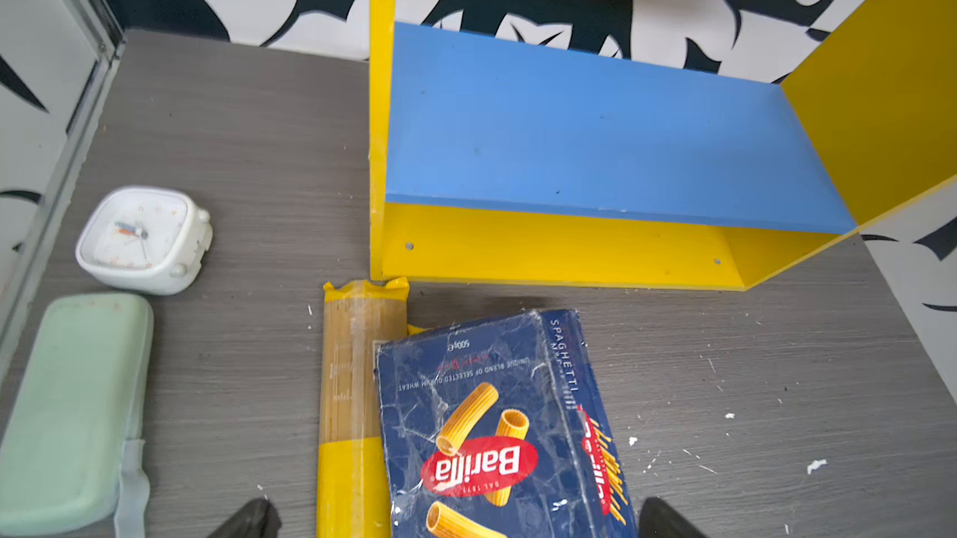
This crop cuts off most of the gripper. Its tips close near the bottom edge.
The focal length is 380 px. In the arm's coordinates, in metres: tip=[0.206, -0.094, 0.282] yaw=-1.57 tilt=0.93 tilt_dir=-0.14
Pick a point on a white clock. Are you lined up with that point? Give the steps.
White clock: pixel (141, 236)
Spot straight below the gripper: (396, 510)
Gap right in the picture: about -0.247 m
Gap up in the picture: about 0.217 m
Picture right, in the arm's axes = (cos(yaw), sin(yaw)) = (cos(-1.57), sin(-1.57)) = (0.001, -1.000)
Picture up, in the arm's axes = (-sin(yaw), cos(yaw)) = (1.000, 0.001)
Move = gap right * picture right + gap up * picture up = -0.247 * (0.001, -1.000) + 0.217 * (1.000, 0.001) = (0.217, 0.247) m
New position = tip + move = (0.206, -0.094) + (0.217, 0.247) = (0.423, 0.153) m
Distance to move = sqrt(0.217^2 + 0.247^2) = 0.329 m
Lined up (within 0.02 m)? 0.329 >= 0.02, so no
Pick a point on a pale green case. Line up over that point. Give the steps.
Pale green case: pixel (69, 416)
Spot straight below the gripper: (396, 510)
Gap right in the picture: about -0.247 m
Gap up in the picture: about 0.062 m
Picture right, in the arm's axes = (cos(yaw), sin(yaw)) = (cos(-1.57), sin(-1.57)) = (0.001, -1.000)
Picture up, in the arm's axes = (-sin(yaw), cos(yaw)) = (1.000, 0.001)
Move = gap right * picture right + gap up * picture up = -0.247 * (0.001, -1.000) + 0.062 * (1.000, 0.001) = (0.062, 0.247) m
New position = tip + move = (0.206, -0.094) + (0.062, 0.247) = (0.268, 0.153) m
Distance to move = sqrt(0.062^2 + 0.247^2) = 0.255 m
Lined up before moving (within 0.02 m)? 0.255 >= 0.02, so no
